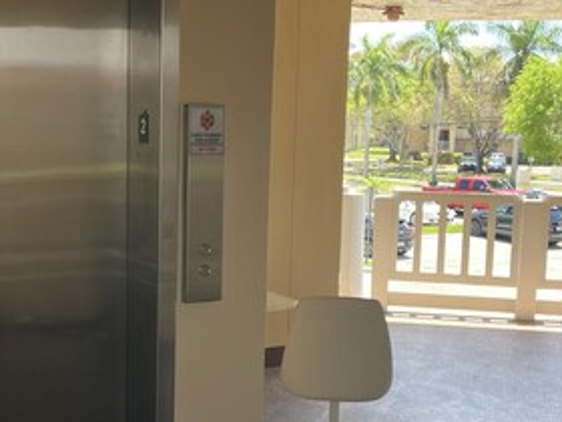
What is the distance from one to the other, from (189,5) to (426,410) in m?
2.79

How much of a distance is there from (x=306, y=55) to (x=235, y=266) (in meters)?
2.66

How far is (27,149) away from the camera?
2.98 metres

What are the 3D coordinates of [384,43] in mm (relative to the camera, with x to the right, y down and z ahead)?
(2917, -4747, 25458)

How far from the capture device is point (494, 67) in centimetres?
2527

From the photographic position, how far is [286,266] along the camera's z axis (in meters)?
5.74

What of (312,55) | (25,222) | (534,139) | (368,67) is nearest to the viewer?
(25,222)

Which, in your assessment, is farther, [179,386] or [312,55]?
[312,55]

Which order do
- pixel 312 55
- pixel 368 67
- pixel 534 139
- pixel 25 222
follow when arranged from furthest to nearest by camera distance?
pixel 368 67
pixel 534 139
pixel 312 55
pixel 25 222

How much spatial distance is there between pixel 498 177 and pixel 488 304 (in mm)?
17004

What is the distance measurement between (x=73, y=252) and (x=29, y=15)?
0.83 metres

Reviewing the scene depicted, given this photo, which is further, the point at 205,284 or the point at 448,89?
the point at 448,89

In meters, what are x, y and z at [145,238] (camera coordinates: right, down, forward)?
(-0.49, 0.10, 3.14)

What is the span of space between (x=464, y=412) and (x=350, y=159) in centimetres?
2449

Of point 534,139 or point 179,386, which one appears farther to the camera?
point 534,139

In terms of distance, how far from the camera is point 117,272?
10.6 feet

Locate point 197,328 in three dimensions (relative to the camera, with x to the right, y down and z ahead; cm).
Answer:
(-31, 43, 323)

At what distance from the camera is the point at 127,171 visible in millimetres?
3210

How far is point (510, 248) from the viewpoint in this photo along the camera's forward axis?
733 cm

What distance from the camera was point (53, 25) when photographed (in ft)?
9.86

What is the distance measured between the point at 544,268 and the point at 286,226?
2.59 metres

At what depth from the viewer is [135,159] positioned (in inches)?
125

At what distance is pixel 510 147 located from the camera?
2491cm
